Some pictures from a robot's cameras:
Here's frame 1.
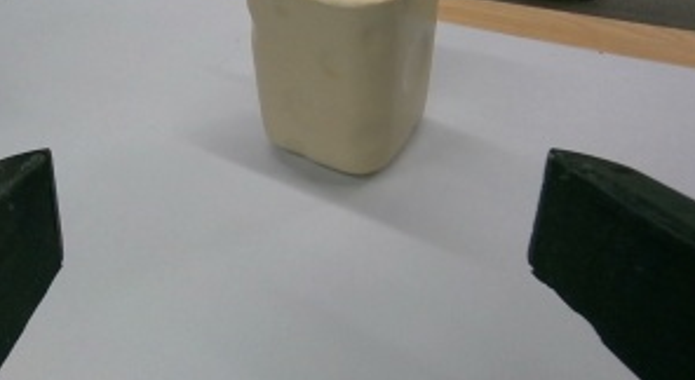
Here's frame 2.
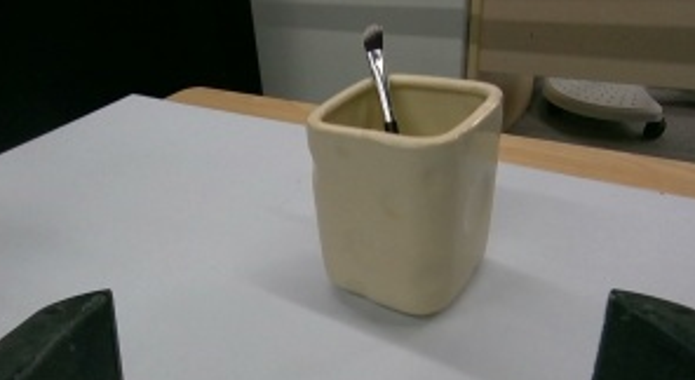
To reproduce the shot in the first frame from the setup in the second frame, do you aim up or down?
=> Down
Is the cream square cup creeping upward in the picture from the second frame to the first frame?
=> Yes
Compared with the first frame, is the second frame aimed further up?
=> Yes
